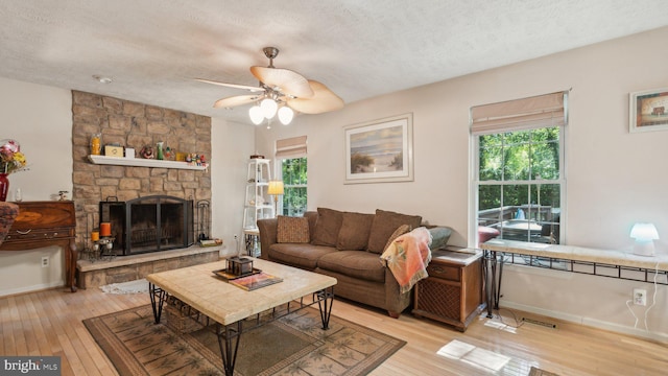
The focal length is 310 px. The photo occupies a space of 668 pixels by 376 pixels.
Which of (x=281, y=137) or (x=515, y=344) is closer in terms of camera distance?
(x=515, y=344)

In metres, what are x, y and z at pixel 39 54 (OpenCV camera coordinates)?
(-2.76, -1.24, 2.87)

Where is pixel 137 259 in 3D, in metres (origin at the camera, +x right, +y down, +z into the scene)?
(-2.61, 0.95, 4.07)

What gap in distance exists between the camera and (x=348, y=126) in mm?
4477

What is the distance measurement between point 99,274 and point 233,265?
2.37m

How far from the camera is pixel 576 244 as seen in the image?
9.10 feet

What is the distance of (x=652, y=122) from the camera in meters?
2.46

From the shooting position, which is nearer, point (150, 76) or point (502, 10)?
point (502, 10)

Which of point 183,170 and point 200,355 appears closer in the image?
point 200,355

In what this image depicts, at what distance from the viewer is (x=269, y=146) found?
18.7 feet

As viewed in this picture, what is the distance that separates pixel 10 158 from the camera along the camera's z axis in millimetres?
2502

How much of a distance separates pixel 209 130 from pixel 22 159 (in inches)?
104

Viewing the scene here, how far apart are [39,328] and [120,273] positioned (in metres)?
1.33

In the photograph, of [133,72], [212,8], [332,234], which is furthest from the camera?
[332,234]

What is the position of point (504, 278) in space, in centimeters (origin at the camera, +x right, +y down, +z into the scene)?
(174, 92, 313)

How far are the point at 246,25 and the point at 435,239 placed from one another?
256 cm

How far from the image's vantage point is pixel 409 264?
2703 millimetres

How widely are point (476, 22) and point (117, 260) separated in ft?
15.5

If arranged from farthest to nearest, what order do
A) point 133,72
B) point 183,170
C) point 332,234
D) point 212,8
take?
point 183,170 → point 332,234 → point 133,72 → point 212,8

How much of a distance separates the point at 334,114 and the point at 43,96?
3678mm

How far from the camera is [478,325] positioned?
9.00 feet

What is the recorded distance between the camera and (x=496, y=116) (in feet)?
10.4

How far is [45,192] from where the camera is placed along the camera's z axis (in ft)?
12.4
